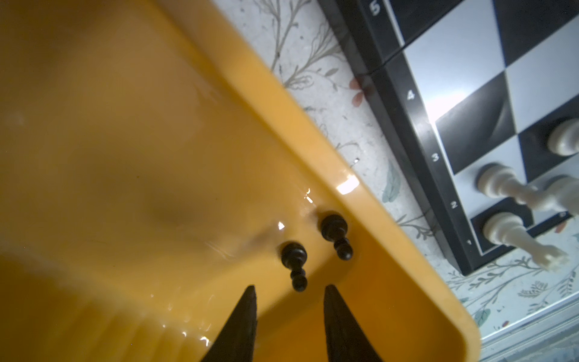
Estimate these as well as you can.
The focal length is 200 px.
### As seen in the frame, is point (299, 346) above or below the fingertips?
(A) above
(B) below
(B)

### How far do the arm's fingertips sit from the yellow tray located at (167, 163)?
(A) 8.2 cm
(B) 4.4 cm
(A)

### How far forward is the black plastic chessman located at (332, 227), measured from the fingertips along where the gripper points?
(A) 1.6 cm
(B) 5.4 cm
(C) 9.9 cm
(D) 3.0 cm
(D)

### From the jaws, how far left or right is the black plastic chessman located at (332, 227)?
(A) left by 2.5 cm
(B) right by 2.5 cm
(B)

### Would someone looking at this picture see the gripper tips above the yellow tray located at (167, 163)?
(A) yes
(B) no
(B)

